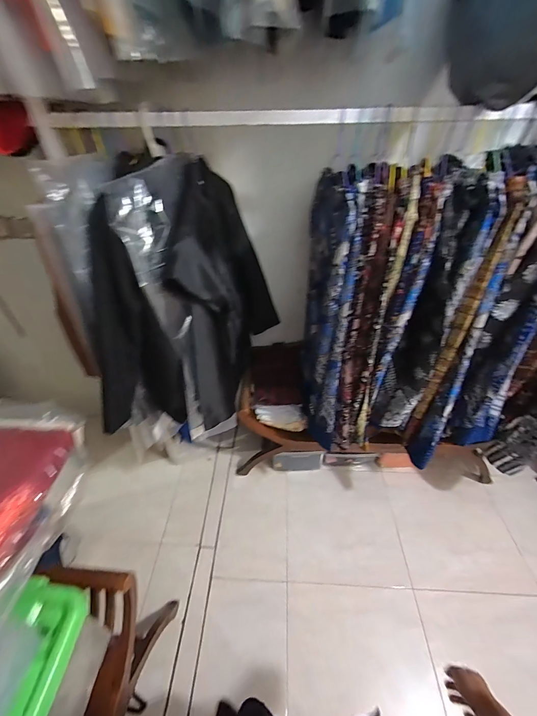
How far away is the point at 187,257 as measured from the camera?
662 millimetres

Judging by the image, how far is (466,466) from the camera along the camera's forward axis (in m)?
1.52

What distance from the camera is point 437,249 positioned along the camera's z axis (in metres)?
0.70

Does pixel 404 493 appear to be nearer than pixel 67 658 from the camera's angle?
No

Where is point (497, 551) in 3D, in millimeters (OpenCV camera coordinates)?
(938, 794, 1202)

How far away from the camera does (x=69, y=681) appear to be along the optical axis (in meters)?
0.66

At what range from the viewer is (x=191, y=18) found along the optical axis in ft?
1.62

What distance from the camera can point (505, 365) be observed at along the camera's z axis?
2.687 ft

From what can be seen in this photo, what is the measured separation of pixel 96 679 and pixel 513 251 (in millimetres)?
1397

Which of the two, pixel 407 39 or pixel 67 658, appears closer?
pixel 67 658

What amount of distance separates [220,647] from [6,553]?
954 millimetres

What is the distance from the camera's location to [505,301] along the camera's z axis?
0.76 metres

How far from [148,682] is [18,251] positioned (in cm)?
172.6

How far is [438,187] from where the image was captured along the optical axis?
0.67 m

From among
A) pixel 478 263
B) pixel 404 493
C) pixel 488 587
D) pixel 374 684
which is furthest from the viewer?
pixel 404 493

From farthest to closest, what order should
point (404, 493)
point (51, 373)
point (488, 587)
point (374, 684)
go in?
point (51, 373)
point (404, 493)
point (488, 587)
point (374, 684)

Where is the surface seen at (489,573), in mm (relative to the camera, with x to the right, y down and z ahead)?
(871, 849, 1153)

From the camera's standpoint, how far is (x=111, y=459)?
1404 mm

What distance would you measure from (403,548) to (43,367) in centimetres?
193.7

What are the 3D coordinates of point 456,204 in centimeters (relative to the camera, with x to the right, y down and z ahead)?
(44.7, -36.4, 69.6)

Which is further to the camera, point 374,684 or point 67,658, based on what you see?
point 374,684

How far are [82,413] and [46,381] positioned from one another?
253mm

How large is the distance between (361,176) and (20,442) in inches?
35.91
